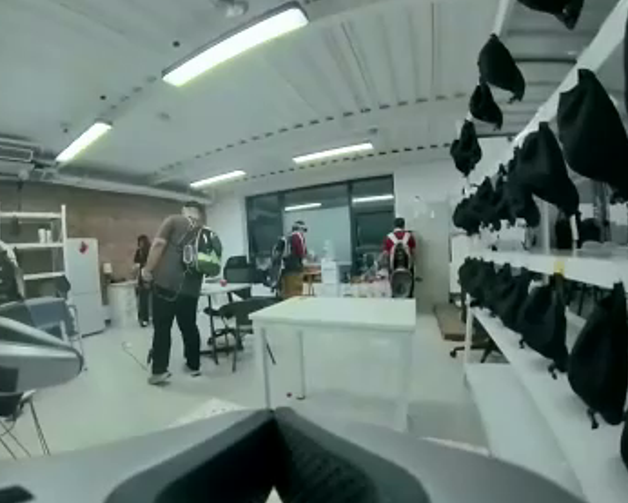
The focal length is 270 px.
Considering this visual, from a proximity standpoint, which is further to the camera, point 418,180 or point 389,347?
point 418,180

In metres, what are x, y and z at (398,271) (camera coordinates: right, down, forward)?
(1.228, 0.277, 3.957)

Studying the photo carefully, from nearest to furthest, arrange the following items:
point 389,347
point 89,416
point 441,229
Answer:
point 89,416 < point 389,347 < point 441,229

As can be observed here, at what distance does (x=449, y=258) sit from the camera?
4301 mm

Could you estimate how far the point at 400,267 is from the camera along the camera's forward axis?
3994mm

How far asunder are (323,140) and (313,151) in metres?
0.229

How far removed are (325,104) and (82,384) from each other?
3.938m

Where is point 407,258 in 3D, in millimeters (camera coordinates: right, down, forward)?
(1377, 93, 4010)

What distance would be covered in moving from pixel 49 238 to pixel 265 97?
3490 mm

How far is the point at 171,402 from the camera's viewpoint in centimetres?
173.3

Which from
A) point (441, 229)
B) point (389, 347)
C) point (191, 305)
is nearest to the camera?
point (191, 305)

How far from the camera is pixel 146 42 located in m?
1.746

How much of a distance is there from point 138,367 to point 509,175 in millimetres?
3225

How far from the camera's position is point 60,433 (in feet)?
3.733

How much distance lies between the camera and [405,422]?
3.496 feet

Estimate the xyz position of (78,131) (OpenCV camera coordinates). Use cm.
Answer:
(-293.5, -164.4, 266.6)

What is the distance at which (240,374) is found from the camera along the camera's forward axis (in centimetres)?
225.0

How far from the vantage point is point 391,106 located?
318.0cm

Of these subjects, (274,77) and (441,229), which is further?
(441,229)

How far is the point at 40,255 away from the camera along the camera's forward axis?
2816mm

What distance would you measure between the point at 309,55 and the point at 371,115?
1.333 metres

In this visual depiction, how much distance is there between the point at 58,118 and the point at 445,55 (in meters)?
4.155

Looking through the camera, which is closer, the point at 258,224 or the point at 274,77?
the point at 274,77
